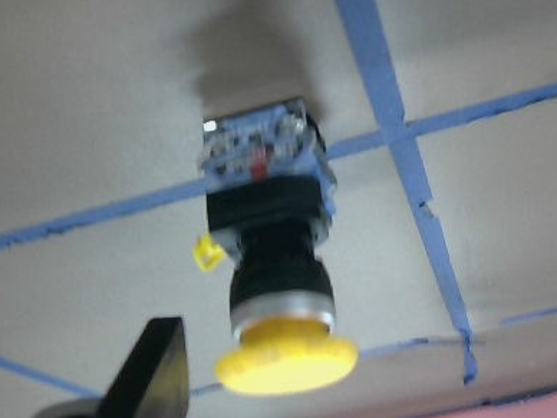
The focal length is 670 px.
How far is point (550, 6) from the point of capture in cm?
17.7

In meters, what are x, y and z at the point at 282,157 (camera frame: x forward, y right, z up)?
(0.202, 0.001, 0.016)

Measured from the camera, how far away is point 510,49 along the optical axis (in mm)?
192

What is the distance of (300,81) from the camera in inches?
7.79

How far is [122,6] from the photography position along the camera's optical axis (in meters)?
0.17

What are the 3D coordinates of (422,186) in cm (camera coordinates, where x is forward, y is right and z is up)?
(26.0, 5.7, 0.9)

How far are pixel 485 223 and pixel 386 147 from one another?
0.287ft

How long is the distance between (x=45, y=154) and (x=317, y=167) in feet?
0.29

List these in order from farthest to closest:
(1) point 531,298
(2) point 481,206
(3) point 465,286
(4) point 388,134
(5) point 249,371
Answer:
(1) point 531,298
(3) point 465,286
(2) point 481,206
(4) point 388,134
(5) point 249,371

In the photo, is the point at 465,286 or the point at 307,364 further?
the point at 465,286

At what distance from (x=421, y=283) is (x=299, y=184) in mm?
173

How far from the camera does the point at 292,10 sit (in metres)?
0.17

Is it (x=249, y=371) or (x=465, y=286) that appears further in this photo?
(x=465, y=286)

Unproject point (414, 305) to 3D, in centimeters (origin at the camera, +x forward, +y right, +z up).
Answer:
(37.8, 7.6, -5.4)

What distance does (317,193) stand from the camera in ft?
0.66

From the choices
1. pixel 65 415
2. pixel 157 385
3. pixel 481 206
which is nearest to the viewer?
pixel 65 415

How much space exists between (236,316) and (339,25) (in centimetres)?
8.2

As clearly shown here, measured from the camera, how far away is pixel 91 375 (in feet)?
1.39

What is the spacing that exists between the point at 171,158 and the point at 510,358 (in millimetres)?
370

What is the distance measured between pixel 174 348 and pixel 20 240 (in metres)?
0.15

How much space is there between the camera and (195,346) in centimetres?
40.0

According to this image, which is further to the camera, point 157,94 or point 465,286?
point 465,286

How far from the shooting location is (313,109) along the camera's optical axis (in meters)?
0.21
